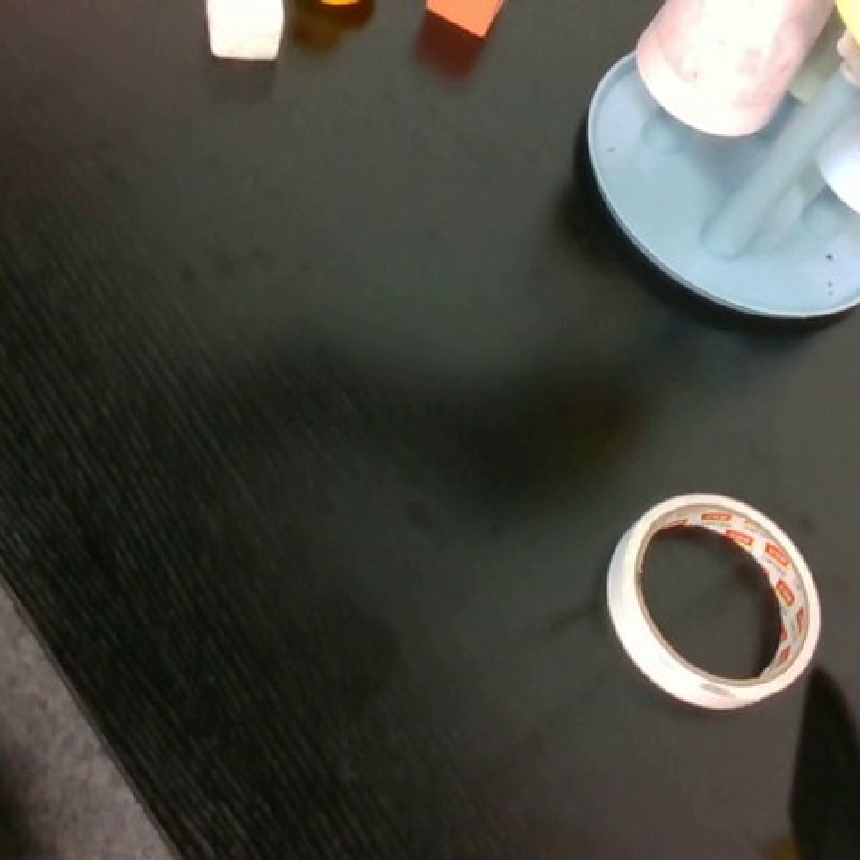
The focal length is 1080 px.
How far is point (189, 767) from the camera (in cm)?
38.9
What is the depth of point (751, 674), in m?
0.469
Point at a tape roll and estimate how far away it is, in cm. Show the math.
Location: (713, 601)
Endpoints: (635, 523), (792, 680)
Apparent size = sqrt((792 - 635)**2 + (680 - 523)**2) = 222 px
True size ~ 9.1 cm
Depth = focal length * true size / apparent size = 1080 * 9.1 / 222 = 44.3 cm
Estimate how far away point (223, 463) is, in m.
0.442
